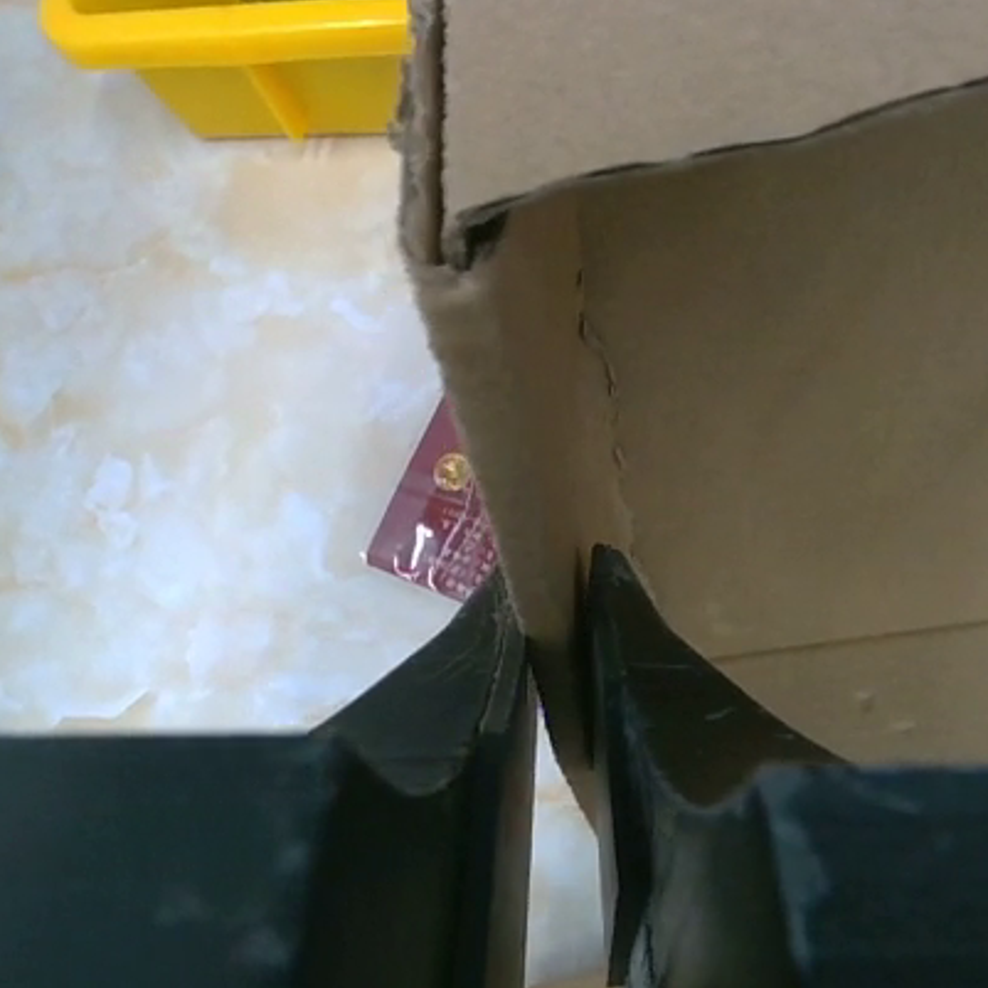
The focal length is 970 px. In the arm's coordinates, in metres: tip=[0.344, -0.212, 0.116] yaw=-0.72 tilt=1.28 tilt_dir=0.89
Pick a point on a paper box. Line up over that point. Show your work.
Paper box: pixel (870, 208)
Where the gripper would land: (563, 573)
Error right in the image ≈ 0.052 m
Error up in the image ≈ 0.053 m
Image right, in the arm's axes = (cos(yaw), sin(yaw)) = (cos(-0.72), sin(-0.72)) = (0.752, -0.659)
Image up, in the arm's axes = (-sin(yaw), cos(yaw)) = (0.659, 0.752)
Move = error right * image right + error up * image up = 0.052 * (0.752, -0.659) + 0.053 * (0.659, 0.752) = (0.074, 0.006) m
Target = tip + move = (0.344, -0.212) + (0.074, 0.006) = (0.418, -0.206) m
Length of the move = sqrt(0.074^2 + 0.006^2) = 0.074 m
Lined up already (within 0.02 m)? 0.074 >= 0.02, so no
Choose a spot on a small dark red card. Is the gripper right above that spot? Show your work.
Small dark red card: pixel (432, 540)
Where the gripper would land: (563, 573)
Error right in the image ≈ -0.050 m
Error up in the image ≈ 0.039 m
Image right, in the arm's axes = (cos(yaw), sin(yaw)) = (cos(-0.72), sin(-0.72)) = (0.752, -0.659)
Image up, in the arm's axes = (-sin(yaw), cos(yaw)) = (0.659, 0.752)
Move = error right * image right + error up * image up = -0.050 * (0.752, -0.659) + 0.039 * (0.659, 0.752) = (-0.012, 0.062) m
Target = tip + move = (0.344, -0.212) + (-0.012, 0.062) = (0.332, -0.150) m
Length of the move = sqrt((-0.012)^2 + 0.062^2) = 0.063 m
Lined up (within 0.02 m)? 0.063 >= 0.02, so no
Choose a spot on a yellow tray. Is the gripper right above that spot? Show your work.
Yellow tray: pixel (274, 67)
Where the gripper would land: (563, 573)
Error right in the image ≈ -0.092 m
Error up in the image ≈ 0.170 m
Image right, in the arm's axes = (cos(yaw), sin(yaw)) = (cos(-0.72), sin(-0.72)) = (0.752, -0.659)
Image up, in the arm's axes = (-sin(yaw), cos(yaw)) = (0.659, 0.752)
Move = error right * image right + error up * image up = -0.092 * (0.752, -0.659) + 0.170 * (0.659, 0.752) = (0.043, 0.188) m
Target = tip + move = (0.344, -0.212) + (0.043, 0.188) = (0.387, -0.024) m
Length of the move = sqrt(0.043^2 + 0.188^2) = 0.193 m
Lined up (within 0.02 m)? 0.193 >= 0.02, so no
